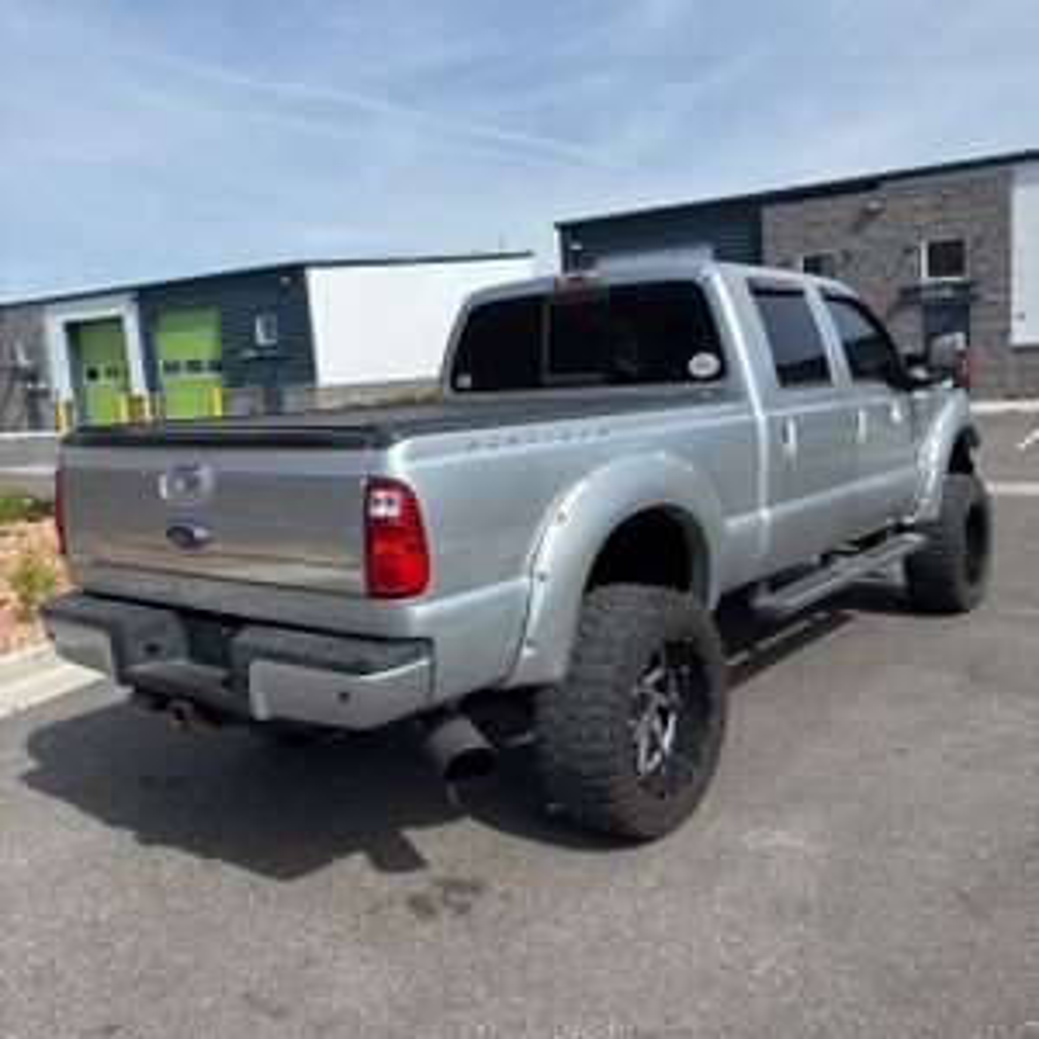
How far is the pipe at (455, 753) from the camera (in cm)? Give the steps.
Endpoints: (423, 749), (495, 749)
Physical span ≈ 22.8 cm
Span in the image = 495 - 423 = 72 px
Focal length ≈ 1040 px
Depth = focal length * physical span / span in the image = 1040 * 22.8 / 72 = 329.3 cm
